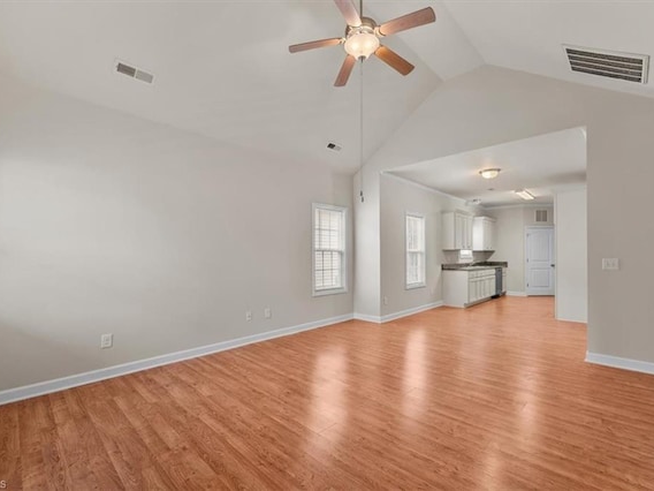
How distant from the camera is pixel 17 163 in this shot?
117 inches

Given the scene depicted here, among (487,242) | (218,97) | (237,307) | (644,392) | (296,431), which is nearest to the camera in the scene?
(296,431)

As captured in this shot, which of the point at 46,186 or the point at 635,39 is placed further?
the point at 46,186

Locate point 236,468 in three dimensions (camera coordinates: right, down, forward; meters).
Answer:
(-0.55, 1.36, 1.96)

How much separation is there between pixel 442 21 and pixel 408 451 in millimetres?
4238

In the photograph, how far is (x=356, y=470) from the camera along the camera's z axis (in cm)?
193

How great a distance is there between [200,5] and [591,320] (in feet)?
17.4

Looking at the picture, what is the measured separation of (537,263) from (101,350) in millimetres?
10681

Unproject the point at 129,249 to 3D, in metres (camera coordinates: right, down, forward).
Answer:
(-2.24, 0.05, 3.63)

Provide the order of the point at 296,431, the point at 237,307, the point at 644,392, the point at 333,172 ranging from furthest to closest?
the point at 333,172
the point at 237,307
the point at 644,392
the point at 296,431

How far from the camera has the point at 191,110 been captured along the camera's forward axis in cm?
385

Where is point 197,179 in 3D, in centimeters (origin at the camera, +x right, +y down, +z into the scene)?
(-169, -86, 420)

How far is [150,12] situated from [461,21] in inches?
123

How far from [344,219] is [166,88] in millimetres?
3665

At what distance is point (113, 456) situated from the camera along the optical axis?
2.09 m

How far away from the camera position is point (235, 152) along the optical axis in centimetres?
460

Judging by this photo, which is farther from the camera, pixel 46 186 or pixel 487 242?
pixel 487 242

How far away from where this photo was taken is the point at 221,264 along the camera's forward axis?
14.6ft

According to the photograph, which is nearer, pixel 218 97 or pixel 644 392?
pixel 644 392

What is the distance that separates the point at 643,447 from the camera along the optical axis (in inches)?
84.0

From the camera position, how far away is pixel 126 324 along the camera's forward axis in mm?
3604

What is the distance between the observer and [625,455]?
2.05 m

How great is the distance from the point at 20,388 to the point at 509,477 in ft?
13.2
